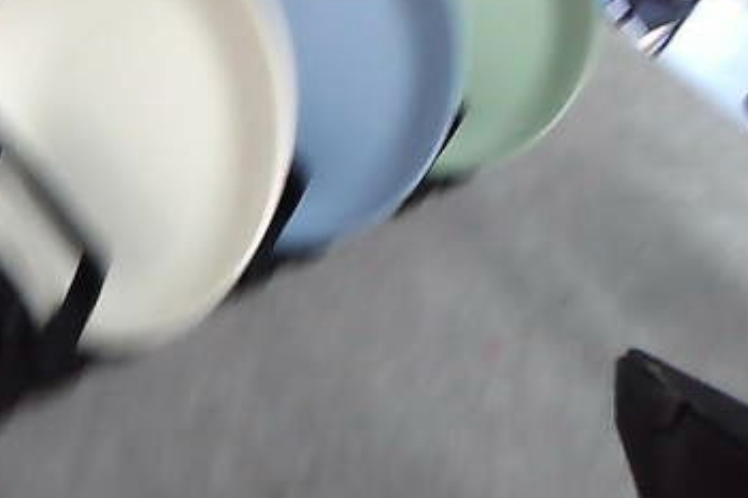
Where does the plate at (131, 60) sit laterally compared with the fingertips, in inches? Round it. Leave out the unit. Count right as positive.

-3

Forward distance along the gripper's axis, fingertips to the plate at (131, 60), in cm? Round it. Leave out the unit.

37

